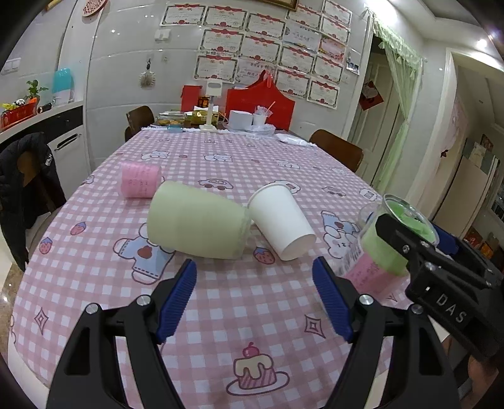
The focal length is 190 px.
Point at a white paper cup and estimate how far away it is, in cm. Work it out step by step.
Position in the image: (275, 212)
Edge pixels: (261, 187), (300, 255)
Apparent span = √((300 − 261)² + (255 − 187)²) = 78 px
Actual span ≈ 10.5 cm
Distance from the camera = focal length × actual span / apparent span = 190 × 10.5 / 78 = 25.6 cm
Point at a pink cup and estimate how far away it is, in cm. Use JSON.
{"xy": [140, 179], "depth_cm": 26.8}
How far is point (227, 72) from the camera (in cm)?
103.7
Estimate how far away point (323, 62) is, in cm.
108.2
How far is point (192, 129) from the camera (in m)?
0.747
